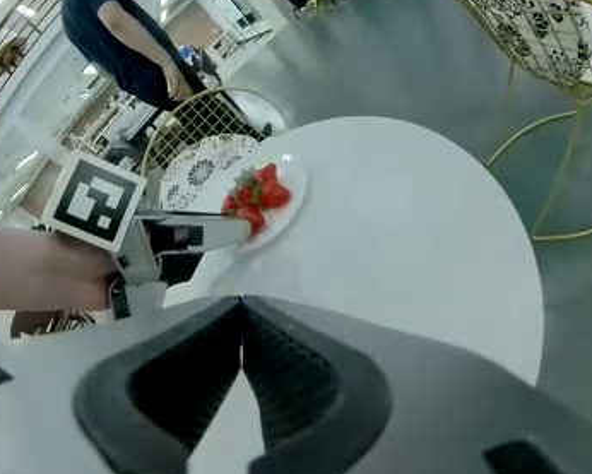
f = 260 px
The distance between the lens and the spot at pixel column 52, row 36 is 7 ft.
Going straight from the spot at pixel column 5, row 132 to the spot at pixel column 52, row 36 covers 6 ft.
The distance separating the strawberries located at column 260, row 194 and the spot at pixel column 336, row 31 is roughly 10 ft.
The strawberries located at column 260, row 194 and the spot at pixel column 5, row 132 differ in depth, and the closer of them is the strawberries located at column 260, row 194.
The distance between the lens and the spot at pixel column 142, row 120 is 6 ft.
